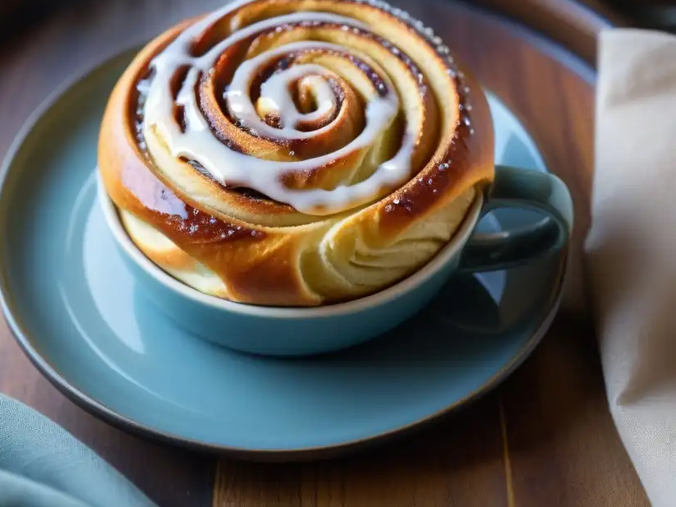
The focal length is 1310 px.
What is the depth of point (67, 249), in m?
0.40
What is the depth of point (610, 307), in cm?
37.6
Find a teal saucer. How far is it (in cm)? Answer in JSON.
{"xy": [216, 380], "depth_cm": 36.2}
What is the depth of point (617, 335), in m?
0.37
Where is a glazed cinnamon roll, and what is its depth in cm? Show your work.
Location: (293, 146)
Endpoints: (98, 163), (492, 132)
Apparent size = sqrt((492 - 98)^2 + (163 - 132)^2) = 395 px
True size: about 10.7 cm
Distance = focal length * true size / apparent size = 1310 * 10.7 / 395 = 35.5 cm
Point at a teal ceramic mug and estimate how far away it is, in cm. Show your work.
Location: (370, 306)
Endpoints: (176, 320), (569, 229)
Apparent size = sqrt((569 - 176)^2 + (320 - 229)^2) = 403 px
True size: about 11.0 cm
Distance = focal length * true size / apparent size = 1310 * 11.0 / 403 = 35.8 cm
